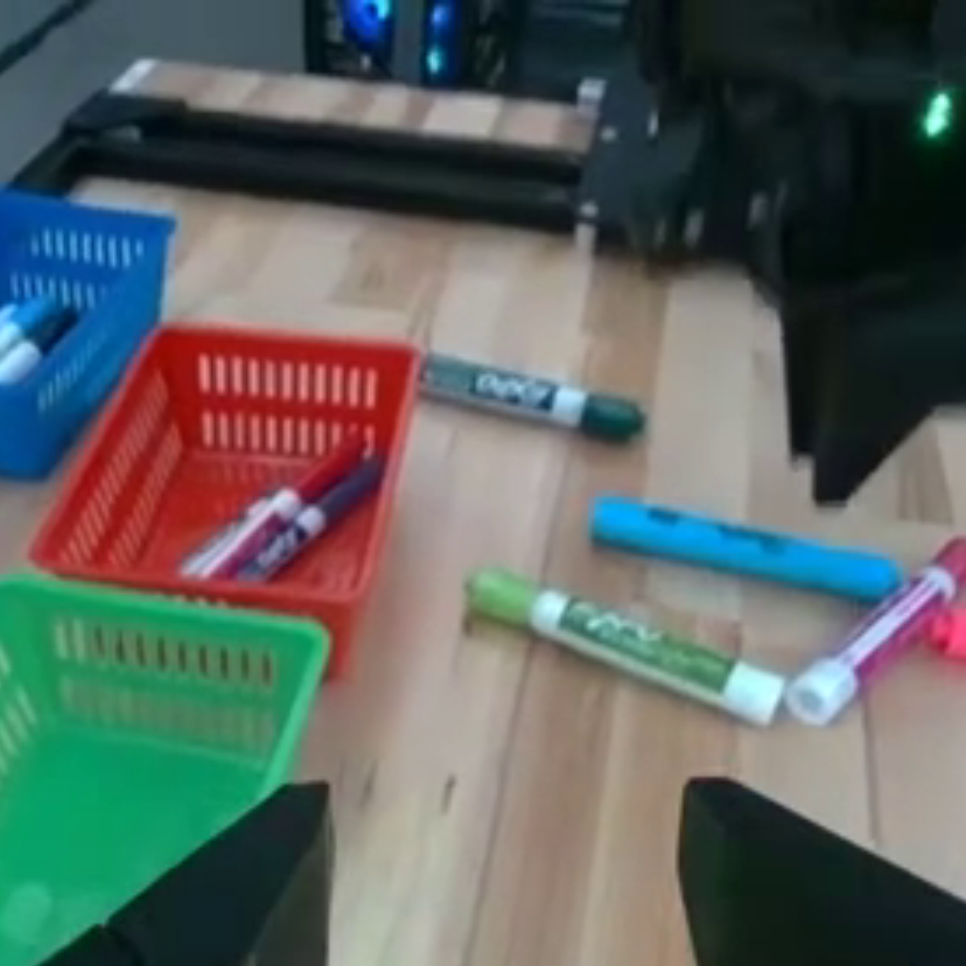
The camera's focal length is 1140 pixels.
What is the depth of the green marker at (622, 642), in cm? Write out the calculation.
Real size ~ 12.1 cm
Edge pixels: (469, 582), (778, 704)
Size in pixels = sqrt((778 - 469)**2 + (704 - 582)**2) = 332 px
Depth = focal length * real size / size in pixels = 1140 * 12.1 / 332 = 41.5 cm
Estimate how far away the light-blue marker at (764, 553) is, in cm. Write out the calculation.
Real size ~ 12.3 cm
Edge pixels: (591, 516), (902, 584)
Size in pixels = sqrt((902 - 591)**2 + (584 - 516)**2) = 318 px
Depth = focal length * real size / size in pixels = 1140 * 12.3 / 318 = 44.1 cm
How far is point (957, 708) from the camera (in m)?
0.41
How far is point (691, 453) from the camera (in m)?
0.51
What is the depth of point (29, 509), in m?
0.48
